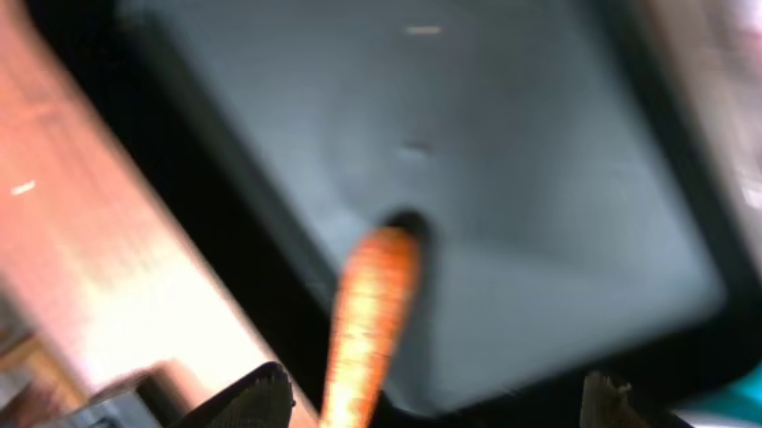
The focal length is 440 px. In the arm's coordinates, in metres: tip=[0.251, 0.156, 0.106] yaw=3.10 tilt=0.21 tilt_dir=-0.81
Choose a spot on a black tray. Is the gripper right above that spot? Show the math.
Black tray: pixel (270, 265)
Going straight down, the gripper lands at: (474, 228)
Gap right in the image ≈ -0.103 m
Gap up in the image ≈ -0.025 m
Image right, in the arm's axes = (cos(yaw), sin(yaw)) = (cos(3.10), sin(3.10)) = (-0.999, 0.042)
Image up, in the arm's axes = (-sin(yaw), cos(yaw)) = (-0.042, -0.999)
Move = gap right × image right + gap up × image up = -0.103 × (-0.999, 0.042) + (-0.025) × (-0.042, -0.999) = (0.104, 0.021) m
Goal = tip + move = (0.251, 0.156) + (0.104, 0.021) = (0.355, 0.177) m
Distance to move = √(0.104² + 0.021²) = 0.106 m
Lined up (within 0.02 m)? 0.106 ≥ 0.02, so no
